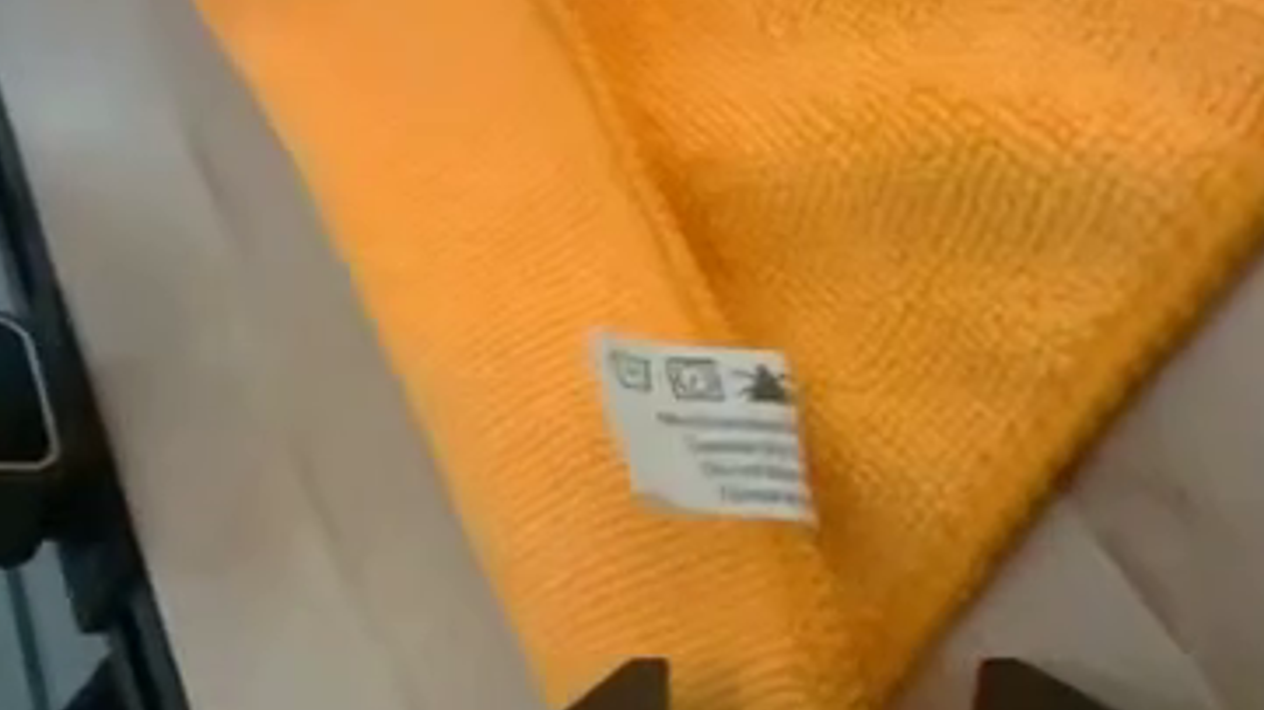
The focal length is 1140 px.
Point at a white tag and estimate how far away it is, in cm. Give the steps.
Pixel: (698, 407)
Edge pixels: (694, 513), (712, 346)
Span in pixels = √((712 − 694)² + (513 − 346)²) = 168 px
True span ≈ 1.8 cm
Distance = focal length × true span ÷ span in pixels = 1140 × 1.8 ÷ 168 = 12.2 cm
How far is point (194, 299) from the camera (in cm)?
21.0
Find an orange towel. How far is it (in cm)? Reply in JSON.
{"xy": [877, 120], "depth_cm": 11.3}
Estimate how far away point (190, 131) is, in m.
0.217
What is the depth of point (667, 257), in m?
0.127
